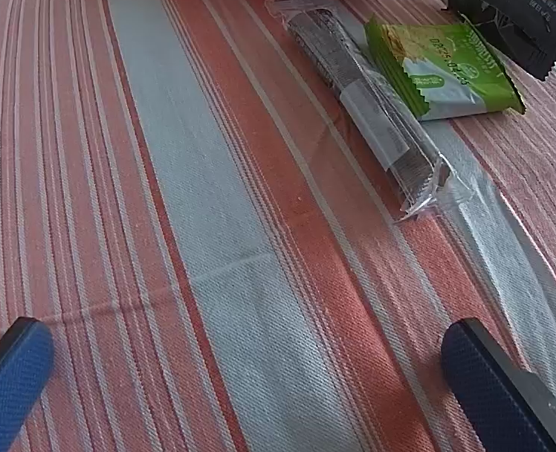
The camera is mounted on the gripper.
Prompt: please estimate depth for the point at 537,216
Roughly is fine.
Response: Approx. 0.14 m

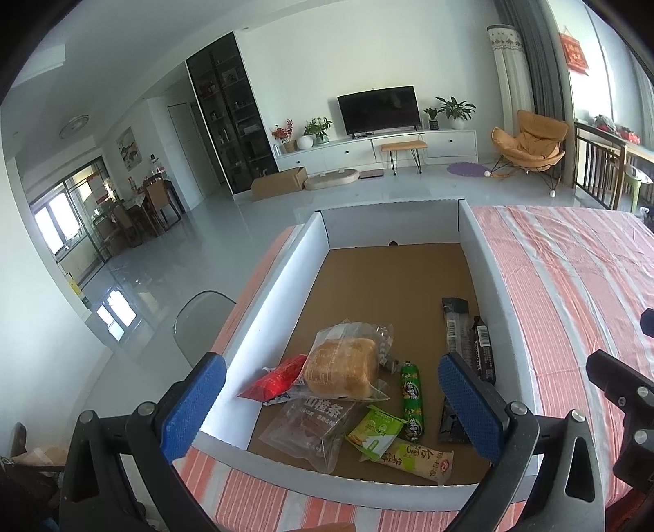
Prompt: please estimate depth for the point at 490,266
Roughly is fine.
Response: Approx. 0.28 m

